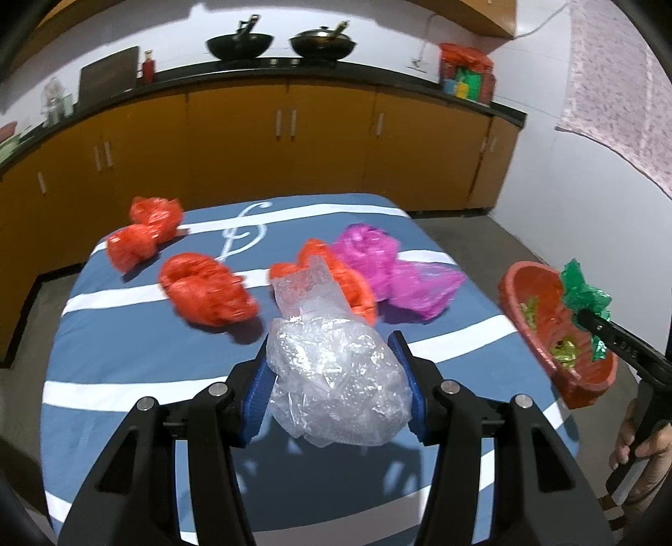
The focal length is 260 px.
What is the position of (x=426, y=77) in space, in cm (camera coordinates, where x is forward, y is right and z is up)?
(135.8, 64.2, 138.4)

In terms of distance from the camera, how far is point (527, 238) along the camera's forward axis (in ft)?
4.692

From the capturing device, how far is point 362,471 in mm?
145

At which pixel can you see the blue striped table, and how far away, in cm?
[125, 336], 19.8 cm

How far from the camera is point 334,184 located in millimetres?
1133

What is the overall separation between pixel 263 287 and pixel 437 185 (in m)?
1.349

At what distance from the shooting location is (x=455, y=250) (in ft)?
4.236

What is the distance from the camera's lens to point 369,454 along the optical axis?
0.156 metres

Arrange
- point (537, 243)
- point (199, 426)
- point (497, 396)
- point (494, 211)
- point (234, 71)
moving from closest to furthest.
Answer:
1. point (199, 426)
2. point (497, 396)
3. point (234, 71)
4. point (537, 243)
5. point (494, 211)

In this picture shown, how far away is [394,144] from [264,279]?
1.067m

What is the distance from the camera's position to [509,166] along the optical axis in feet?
4.631

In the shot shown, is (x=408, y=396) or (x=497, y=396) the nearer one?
(x=408, y=396)

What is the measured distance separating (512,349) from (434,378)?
0.230 meters

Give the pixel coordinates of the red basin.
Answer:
[529,294]

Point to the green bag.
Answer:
(584,294)

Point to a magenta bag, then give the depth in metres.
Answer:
(386, 269), 0.237 metres

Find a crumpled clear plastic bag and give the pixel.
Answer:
(336, 370)

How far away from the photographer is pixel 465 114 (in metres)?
1.065

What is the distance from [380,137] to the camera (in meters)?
1.042

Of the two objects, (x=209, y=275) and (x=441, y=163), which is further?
(x=441, y=163)

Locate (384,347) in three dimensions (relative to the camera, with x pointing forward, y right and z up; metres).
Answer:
(0.093, 0.018, -0.028)

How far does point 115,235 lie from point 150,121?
791mm
